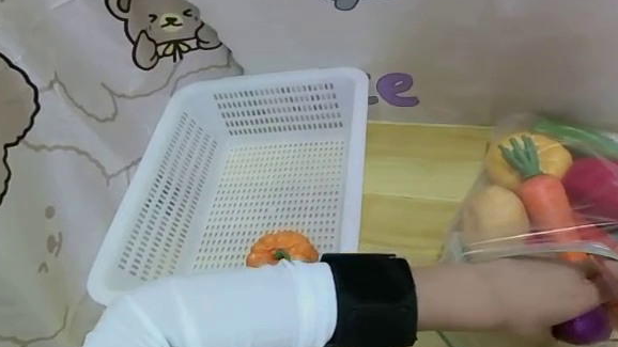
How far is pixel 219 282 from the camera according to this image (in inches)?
11.60

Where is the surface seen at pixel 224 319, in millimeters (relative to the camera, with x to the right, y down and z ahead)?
(-47, 90, 279)

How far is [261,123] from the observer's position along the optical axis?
694 mm

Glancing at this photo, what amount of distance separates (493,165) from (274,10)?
12.40 inches

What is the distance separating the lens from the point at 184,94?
2.194 ft

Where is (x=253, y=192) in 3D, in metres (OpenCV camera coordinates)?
(-0.073, 0.027, 0.650)

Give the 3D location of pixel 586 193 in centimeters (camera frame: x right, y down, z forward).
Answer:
(25.1, 2.1, 42.4)

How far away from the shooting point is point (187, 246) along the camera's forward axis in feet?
2.006

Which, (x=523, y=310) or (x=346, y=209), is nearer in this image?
(x=523, y=310)

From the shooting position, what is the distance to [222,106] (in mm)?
695

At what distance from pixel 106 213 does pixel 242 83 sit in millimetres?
252

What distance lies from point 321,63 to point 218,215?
25.5 cm

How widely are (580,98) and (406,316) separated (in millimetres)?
387

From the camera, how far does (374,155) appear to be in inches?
25.99

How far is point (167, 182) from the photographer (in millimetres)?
612

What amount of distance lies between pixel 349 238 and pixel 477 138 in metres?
0.272

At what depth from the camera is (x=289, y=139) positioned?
2.272ft

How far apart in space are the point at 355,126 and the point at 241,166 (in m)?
0.208

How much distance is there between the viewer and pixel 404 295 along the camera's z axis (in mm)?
298
